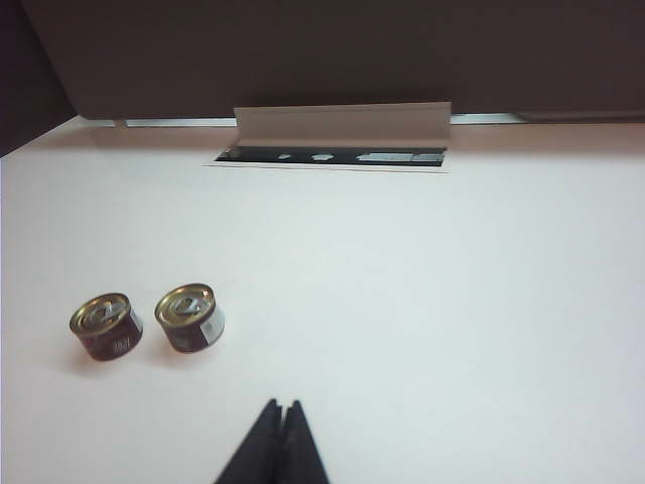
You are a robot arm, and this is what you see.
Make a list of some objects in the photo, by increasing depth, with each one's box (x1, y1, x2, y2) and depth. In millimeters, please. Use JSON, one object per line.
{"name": "small tin can", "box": [154, 283, 224, 353], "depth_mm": 414}
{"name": "small tin can", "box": [70, 293, 142, 361], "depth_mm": 418}

